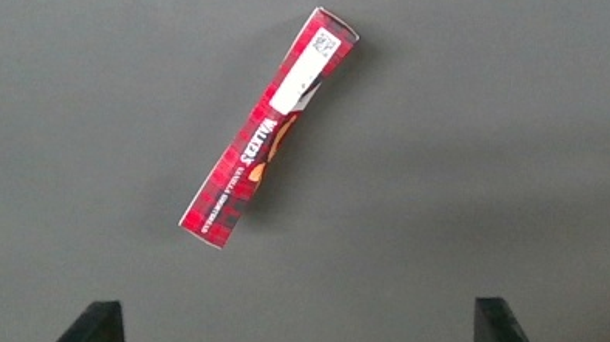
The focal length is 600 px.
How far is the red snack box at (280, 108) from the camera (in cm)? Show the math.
Actual size ≈ 22.1 cm
Edges: (197, 237), (340, 18)
Size in pixels = sqrt((340 - 197)^2 + (237 - 18)^2) = 262 px
Depth = focal length * actual size / size in pixels = 600 * 22.1 / 262 = 50.6 cm
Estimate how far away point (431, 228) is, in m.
0.588
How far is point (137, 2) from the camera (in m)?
0.546
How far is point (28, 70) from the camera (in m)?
0.556
